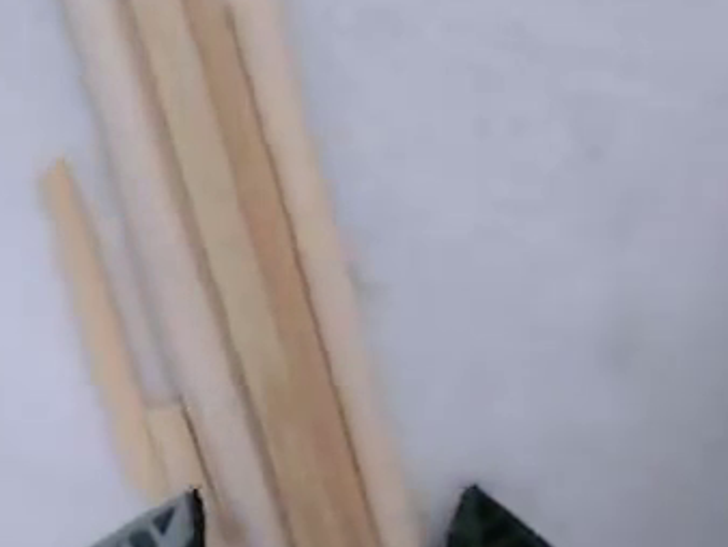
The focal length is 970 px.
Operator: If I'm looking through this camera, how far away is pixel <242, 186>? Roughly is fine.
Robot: Its depth is about 12 cm.
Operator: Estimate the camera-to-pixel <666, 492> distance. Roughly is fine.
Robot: Somewhere near 12 cm.
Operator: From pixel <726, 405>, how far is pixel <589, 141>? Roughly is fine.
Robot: Approximately 4 cm.
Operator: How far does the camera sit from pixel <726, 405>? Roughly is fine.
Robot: 12 cm from the camera.
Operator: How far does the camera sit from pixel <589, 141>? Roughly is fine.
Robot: About 12 cm from the camera.
